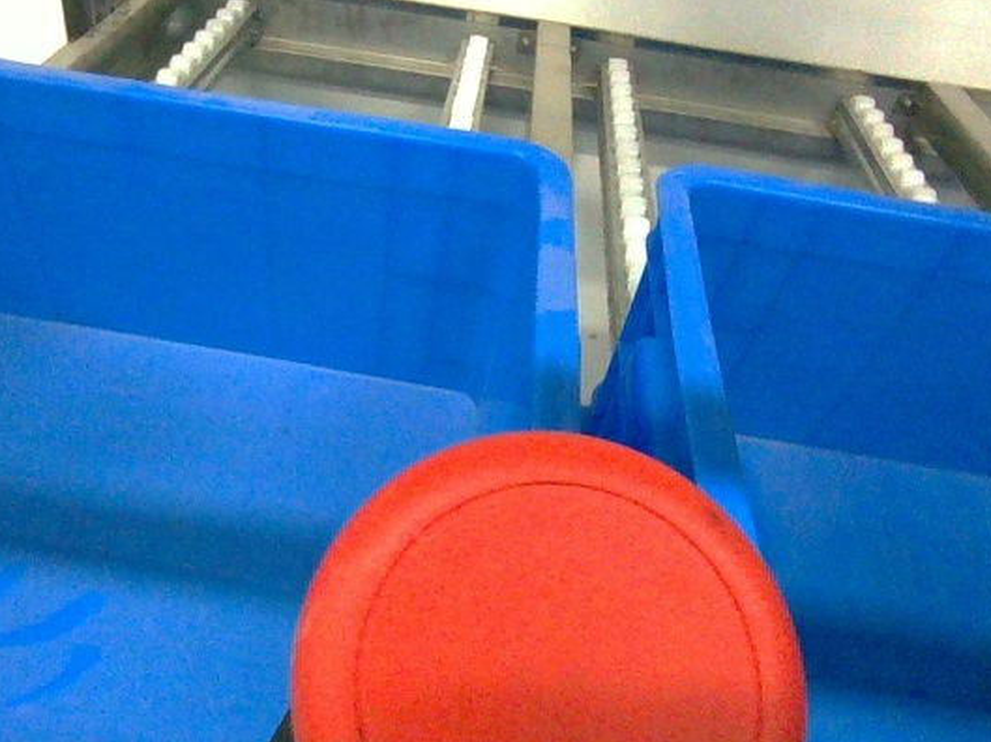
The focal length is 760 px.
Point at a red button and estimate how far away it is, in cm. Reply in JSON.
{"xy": [549, 662], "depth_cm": 6.4}
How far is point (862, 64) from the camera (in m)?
0.880
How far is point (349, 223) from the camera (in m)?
0.373
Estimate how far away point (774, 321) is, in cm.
38.7
